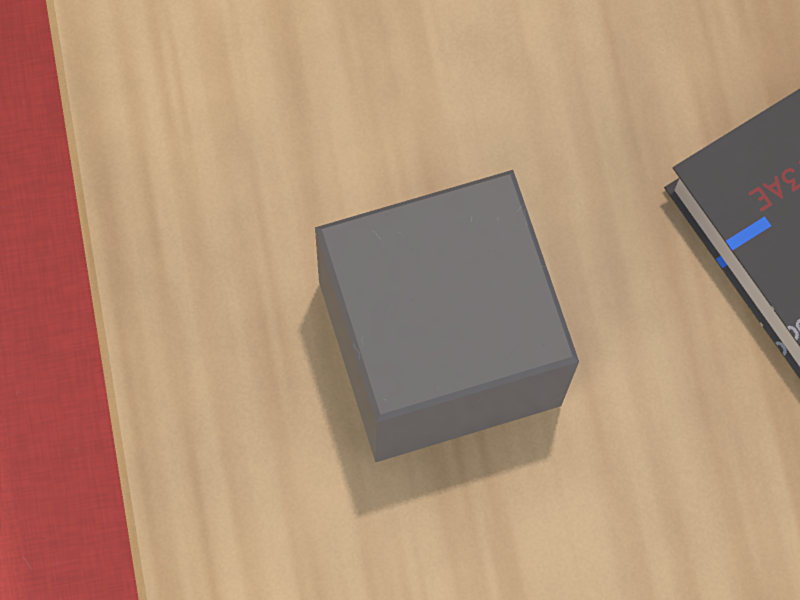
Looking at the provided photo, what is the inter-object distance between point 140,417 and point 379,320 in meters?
0.07

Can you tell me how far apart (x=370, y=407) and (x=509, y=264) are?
43mm

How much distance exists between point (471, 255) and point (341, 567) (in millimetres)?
81

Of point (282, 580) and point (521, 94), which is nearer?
point (282, 580)

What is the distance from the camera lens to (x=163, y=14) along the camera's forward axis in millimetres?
521

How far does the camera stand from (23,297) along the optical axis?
3.786 feet

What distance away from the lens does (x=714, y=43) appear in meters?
0.52

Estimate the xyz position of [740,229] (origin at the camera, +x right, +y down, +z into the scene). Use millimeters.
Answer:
(78, -16, 490)

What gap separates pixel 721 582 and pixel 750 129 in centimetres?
10.5

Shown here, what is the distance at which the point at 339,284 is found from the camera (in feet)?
1.50

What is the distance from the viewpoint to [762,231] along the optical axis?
49.0 cm

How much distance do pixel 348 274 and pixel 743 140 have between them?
0.10 metres

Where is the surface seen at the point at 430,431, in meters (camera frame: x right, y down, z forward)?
(0.007, 0.029, 0.476)

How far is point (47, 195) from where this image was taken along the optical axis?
3.838 feet

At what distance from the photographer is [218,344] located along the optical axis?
499 mm

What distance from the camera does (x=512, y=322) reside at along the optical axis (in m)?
0.45

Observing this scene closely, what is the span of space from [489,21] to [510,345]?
0.10m

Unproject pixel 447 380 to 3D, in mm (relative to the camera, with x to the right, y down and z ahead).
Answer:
(10, 17, 451)

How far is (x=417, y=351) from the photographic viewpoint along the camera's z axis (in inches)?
17.81
